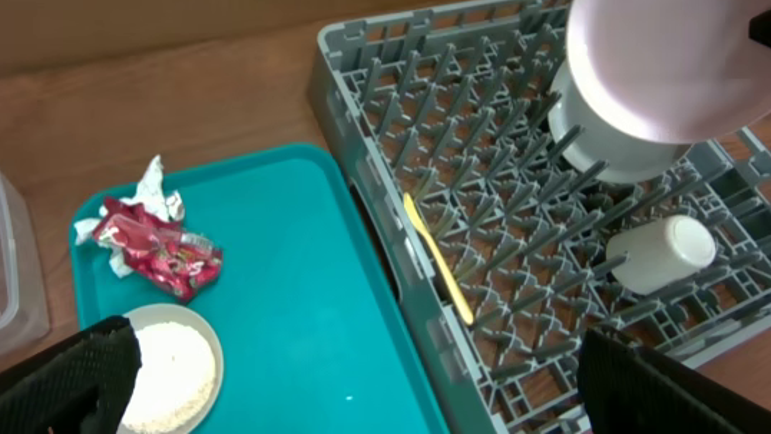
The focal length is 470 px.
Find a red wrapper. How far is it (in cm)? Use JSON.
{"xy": [172, 255], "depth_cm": 45.3}
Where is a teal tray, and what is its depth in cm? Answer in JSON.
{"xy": [324, 374], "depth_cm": 46.9}
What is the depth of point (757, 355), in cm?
55.2
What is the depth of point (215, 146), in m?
0.581
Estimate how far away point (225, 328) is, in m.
0.476
